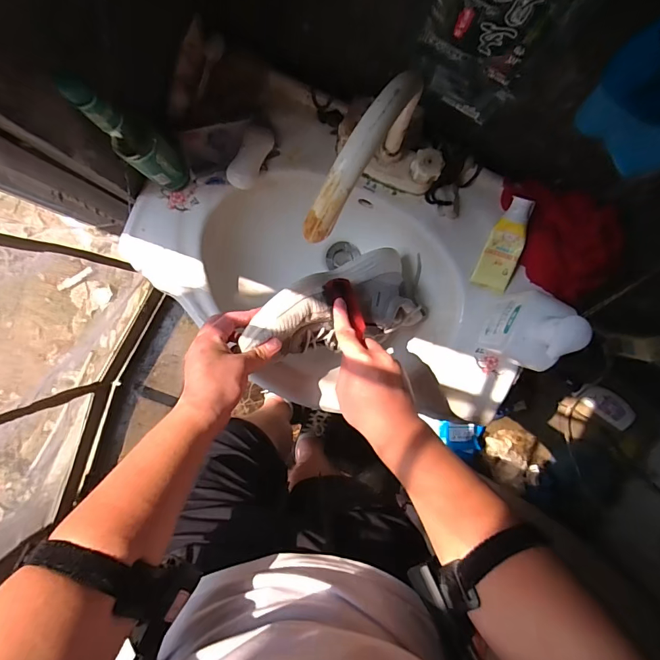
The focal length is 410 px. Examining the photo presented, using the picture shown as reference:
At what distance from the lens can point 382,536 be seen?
51.9 cm

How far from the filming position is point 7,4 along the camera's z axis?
31.4 centimetres

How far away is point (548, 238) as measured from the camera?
1.723ft

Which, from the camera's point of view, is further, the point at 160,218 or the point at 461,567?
the point at 160,218

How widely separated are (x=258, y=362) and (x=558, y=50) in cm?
41.5

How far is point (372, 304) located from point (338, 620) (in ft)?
1.151

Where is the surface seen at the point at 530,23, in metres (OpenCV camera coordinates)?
(0.114, -0.174, 0.232)

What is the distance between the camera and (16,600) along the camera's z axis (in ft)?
0.875

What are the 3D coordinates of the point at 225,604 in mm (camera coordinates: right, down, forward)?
(-99, 259, 386)

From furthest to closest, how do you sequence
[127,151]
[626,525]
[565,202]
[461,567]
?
1. [626,525]
2. [565,202]
3. [127,151]
4. [461,567]

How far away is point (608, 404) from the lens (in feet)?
3.834

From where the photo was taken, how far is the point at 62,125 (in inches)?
15.93

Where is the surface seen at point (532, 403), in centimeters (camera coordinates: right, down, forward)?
(62.6, 22.9, 126.6)

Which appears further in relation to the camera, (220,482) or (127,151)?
(220,482)

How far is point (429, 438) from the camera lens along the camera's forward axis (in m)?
0.416

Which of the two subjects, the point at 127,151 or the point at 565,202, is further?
the point at 565,202

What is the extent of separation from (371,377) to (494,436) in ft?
3.158

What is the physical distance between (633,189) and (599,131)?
25.6 cm

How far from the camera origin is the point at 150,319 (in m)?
1.288

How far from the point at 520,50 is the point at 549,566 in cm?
34.7

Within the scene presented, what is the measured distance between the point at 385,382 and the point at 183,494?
23.1 cm

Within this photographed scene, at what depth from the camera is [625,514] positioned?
104.7 cm

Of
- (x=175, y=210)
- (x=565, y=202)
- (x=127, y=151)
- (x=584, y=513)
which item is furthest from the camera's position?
(x=584, y=513)
